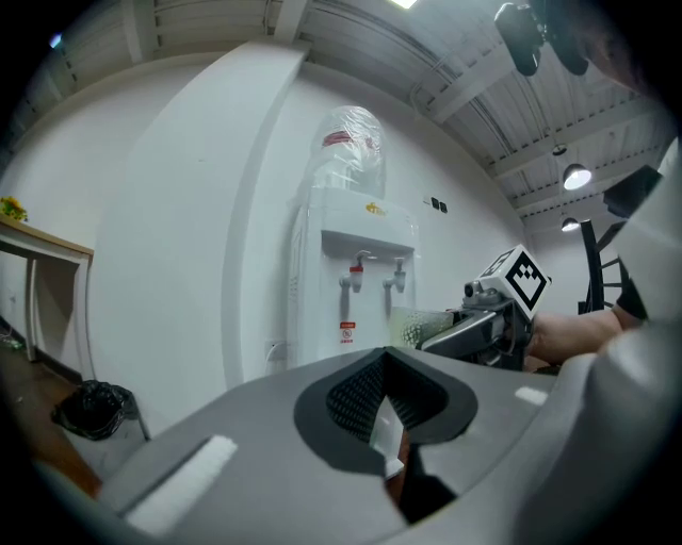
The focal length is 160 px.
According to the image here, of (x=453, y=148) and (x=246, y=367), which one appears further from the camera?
(x=453, y=148)

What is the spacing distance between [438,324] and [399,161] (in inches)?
55.35

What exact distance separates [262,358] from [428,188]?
1682mm

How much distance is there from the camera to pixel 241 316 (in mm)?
587

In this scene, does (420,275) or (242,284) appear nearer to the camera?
(420,275)

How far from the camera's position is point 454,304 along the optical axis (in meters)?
1.164

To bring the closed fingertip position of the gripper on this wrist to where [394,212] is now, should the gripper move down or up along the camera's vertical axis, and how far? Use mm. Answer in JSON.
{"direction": "up", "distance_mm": 203}

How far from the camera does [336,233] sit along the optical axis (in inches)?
12.26

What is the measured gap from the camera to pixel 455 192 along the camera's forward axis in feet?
4.738

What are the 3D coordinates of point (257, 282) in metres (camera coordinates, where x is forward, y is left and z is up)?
(0.633, 0.371, -0.049)

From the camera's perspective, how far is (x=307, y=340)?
0.265 meters

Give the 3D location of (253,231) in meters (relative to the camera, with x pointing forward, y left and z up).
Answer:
(0.652, 0.410, 0.179)

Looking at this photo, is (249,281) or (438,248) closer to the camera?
(249,281)

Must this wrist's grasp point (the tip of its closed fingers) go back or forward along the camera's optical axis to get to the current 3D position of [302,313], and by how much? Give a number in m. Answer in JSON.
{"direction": "forward", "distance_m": 0.160}

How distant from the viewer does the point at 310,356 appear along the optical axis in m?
0.263

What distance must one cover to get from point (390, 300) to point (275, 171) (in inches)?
32.92

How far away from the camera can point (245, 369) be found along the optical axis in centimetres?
55.5

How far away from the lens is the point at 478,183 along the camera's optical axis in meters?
1.866

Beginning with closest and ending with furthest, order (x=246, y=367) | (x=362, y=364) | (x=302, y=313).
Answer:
(x=362, y=364)
(x=302, y=313)
(x=246, y=367)

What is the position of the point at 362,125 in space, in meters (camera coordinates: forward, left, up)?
(0.432, -0.063, 0.501)

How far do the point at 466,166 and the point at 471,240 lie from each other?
1.308 metres

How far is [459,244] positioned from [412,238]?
4.286 feet

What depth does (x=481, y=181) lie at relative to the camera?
1941 millimetres

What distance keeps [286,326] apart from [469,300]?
66.1 centimetres

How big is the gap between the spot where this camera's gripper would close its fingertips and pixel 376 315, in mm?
265

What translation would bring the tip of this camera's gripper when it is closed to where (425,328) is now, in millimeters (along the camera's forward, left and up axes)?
(45, -79, -8)

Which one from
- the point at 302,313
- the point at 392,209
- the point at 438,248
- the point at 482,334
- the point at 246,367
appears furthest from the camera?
the point at 438,248
